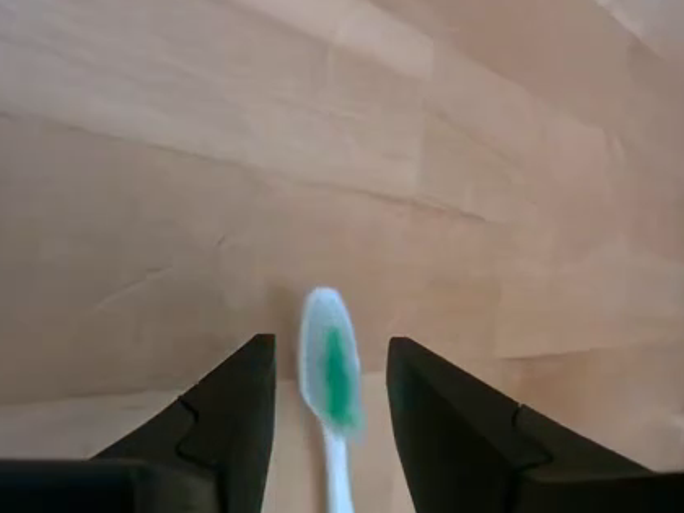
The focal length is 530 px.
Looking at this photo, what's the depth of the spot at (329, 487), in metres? Maybe 0.134 metres.
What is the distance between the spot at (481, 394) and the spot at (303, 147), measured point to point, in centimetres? About 6.6 centimetres, straight-line.
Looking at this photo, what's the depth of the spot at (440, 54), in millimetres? The depth is 151 millimetres.
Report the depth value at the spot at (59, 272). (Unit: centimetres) Roughly 8.4 centimetres.
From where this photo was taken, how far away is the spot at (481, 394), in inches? About 3.2 inches from the camera.
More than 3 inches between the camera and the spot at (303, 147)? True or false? true
